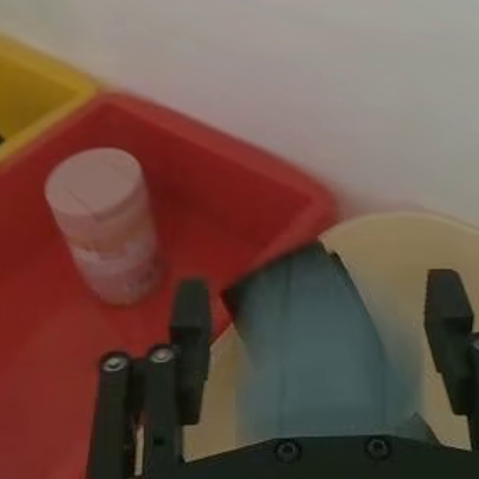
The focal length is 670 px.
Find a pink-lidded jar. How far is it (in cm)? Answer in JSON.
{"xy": [95, 192], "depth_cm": 33.5}
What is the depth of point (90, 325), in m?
0.370
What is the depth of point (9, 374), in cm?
34.9
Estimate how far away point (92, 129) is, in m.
0.412
